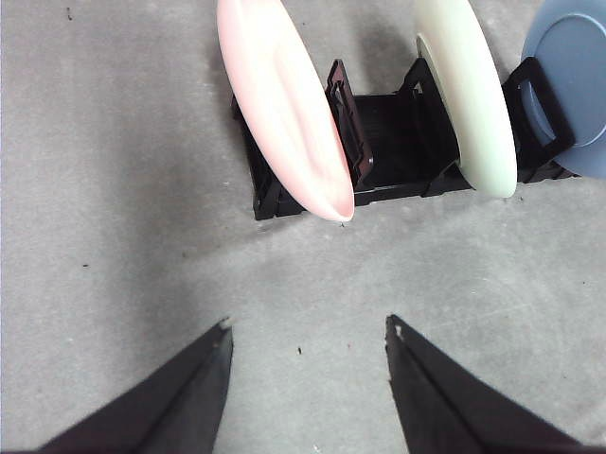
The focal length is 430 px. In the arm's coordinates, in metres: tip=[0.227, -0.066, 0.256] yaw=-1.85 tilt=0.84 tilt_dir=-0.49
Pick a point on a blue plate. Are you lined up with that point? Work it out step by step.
Blue plate: at (566, 37)
Where the gripper would land if it went straight down: (240, 400)
Gap right in the image ≈ 0.268 m
Gap up in the image ≈ 0.308 m
Image right, in the arm's axes = (cos(yaw), sin(yaw)) = (cos(-1.85), sin(-1.85)) = (-0.276, -0.961)
Image up, in the arm's axes = (-sin(yaw), cos(yaw)) = (0.961, -0.276)
Move = gap right × image right + gap up × image up = 0.268 × (-0.276, -0.961) + 0.308 × (0.961, -0.276) = (0.222, -0.343) m
Target = tip + move = (0.227, -0.066) + (0.222, -0.343) = (0.449, -0.409) m
Distance to move = √(0.222² + (-0.343)²) = 0.409 m
Lined up (within 0.02 m)? 0.409 ≥ 0.02, so no
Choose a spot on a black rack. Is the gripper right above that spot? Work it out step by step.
Black rack: at (399, 137)
Where the gripper would land if it went straight down: (240, 400)
Gap right in the image ≈ 0.142 m
Gap up in the image ≈ 0.253 m
Image right, in the arm's axes = (cos(yaw), sin(yaw)) = (cos(-1.85), sin(-1.85)) = (-0.276, -0.961)
Image up, in the arm's axes = (-sin(yaw), cos(yaw)) = (0.961, -0.276)
Move = gap right × image right + gap up × image up = 0.142 × (-0.276, -0.961) + 0.253 × (0.961, -0.276) = (0.204, -0.206) m
Target = tip + move = (0.227, -0.066) + (0.204, -0.206) = (0.431, -0.272) m
Distance to move = √(0.204² + (-0.206)²) = 0.290 m
Lined up (within 0.02 m)? 0.290 ≥ 0.02, so no
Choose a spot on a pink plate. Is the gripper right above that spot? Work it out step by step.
Pink plate: at (263, 71)
Where the gripper would land if it went straight down: (240, 400)
Gap right in the image ≈ -0.014 m (as if seen from straight overhead; perspective puts the point's pixel right of the landing spot)
Gap up in the image ≈ 0.160 m
Image right, in the arm's axes = (cos(yaw), sin(yaw)) = (cos(-1.85), sin(-1.85)) = (-0.276, -0.961)
Image up, in the arm's axes = (-sin(yaw), cos(yaw)) = (0.961, -0.276)
Move = gap right × image right + gap up × image up = -0.014 × (-0.276, -0.961) + 0.160 × (0.961, -0.276) = (0.158, -0.031) m
Target = tip + move = (0.227, -0.066) + (0.158, -0.031) = (0.385, -0.097) m
Distance to move = √(0.158² + (-0.031)²) = 0.161 m
Lined up (within 0.02 m)? 0.161 ≥ 0.02, so no
